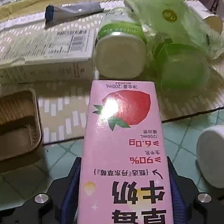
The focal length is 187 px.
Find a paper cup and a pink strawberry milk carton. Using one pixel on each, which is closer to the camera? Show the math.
Paper cup: at (212, 21), depth: about 22.6 cm
Pink strawberry milk carton: at (125, 160), depth: about 10.0 cm
Compare the depths: 10.0 < 22.6
Closer to the camera: pink strawberry milk carton
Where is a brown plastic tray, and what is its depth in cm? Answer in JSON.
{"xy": [5, 130], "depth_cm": 15.8}
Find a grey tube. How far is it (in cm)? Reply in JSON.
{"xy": [73, 12], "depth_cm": 31.1}
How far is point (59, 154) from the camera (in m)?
0.147
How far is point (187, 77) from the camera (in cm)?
18.0
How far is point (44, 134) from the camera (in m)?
0.158
